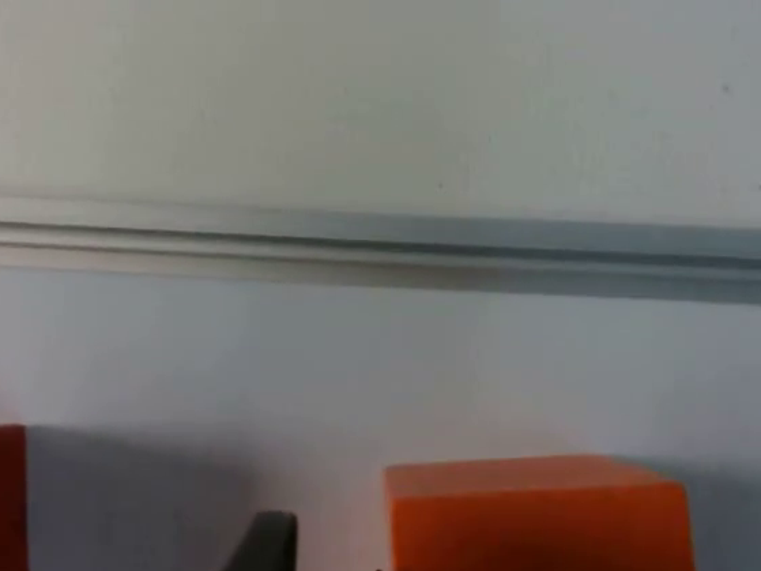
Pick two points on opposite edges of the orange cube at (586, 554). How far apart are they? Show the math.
Actual size ≈ 4.8 cm
Opposite edges: (392, 554), (692, 554)
Size in the image = 692 − 392 = 300 px
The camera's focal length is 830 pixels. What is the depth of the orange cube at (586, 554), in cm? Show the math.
Depth = focal length × actual size ÷ size in the image = 830 × 4.8 ÷ 300 = 13.3 cm
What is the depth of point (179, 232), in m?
0.196
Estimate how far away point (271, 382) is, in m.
0.191
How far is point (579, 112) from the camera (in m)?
0.196
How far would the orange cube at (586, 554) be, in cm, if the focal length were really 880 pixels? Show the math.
Depth = focal length × actual size ÷ size in the image = 880 × 4.8 ÷ 300 = 14.1 cm
